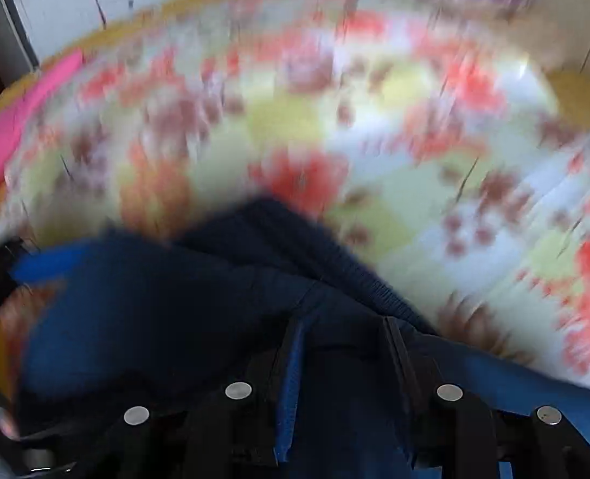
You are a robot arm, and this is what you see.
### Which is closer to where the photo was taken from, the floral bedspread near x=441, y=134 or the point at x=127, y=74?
the floral bedspread near x=441, y=134

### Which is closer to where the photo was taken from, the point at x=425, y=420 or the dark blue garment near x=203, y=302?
the point at x=425, y=420

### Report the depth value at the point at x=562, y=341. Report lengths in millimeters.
152 millimeters

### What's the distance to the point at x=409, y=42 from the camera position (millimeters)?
273 millimeters

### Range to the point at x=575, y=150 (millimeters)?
231 millimeters

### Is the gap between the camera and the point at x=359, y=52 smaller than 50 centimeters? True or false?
true

